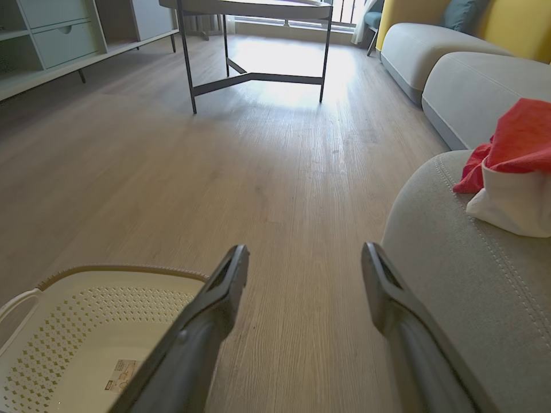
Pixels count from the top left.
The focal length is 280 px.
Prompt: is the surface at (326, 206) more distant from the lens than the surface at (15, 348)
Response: Yes.

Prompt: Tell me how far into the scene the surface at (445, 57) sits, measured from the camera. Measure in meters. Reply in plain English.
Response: Looks like 1.27 meters.

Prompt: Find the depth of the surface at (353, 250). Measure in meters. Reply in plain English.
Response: 0.73 meters or so.

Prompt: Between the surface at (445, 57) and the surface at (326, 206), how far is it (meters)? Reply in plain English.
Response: Looks like 1.05 meters.

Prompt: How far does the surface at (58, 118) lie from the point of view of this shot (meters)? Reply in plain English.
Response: I'd estimate 1.33 meters.

